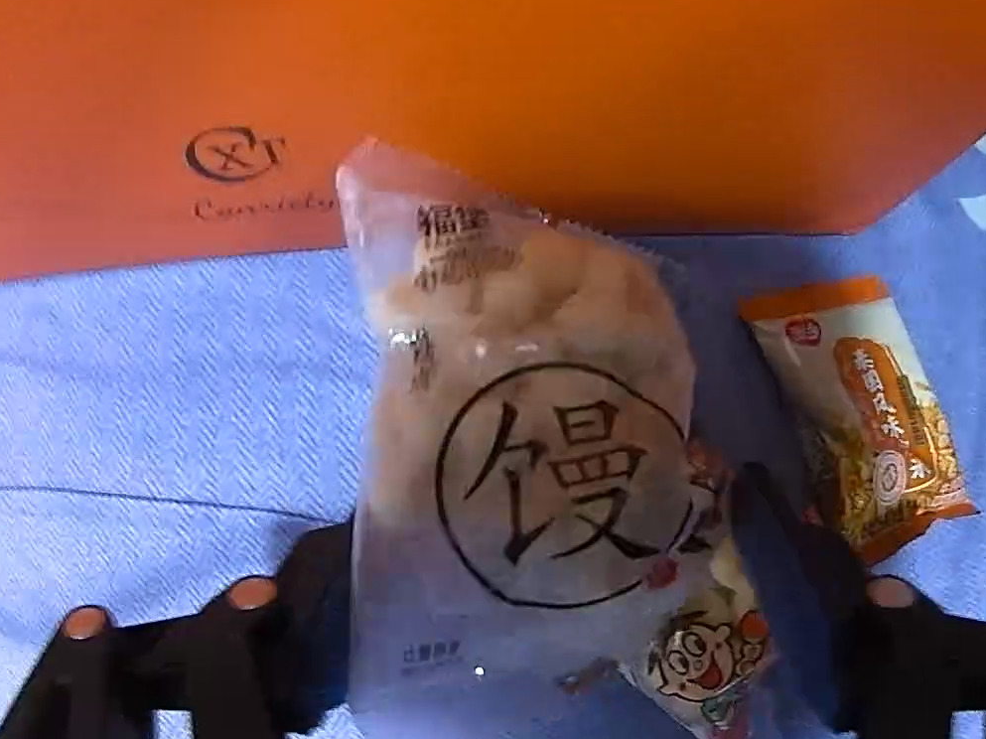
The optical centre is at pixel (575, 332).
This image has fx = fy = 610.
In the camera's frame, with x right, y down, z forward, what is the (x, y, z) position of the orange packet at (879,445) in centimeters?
(8.1, 3.2, 14.3)
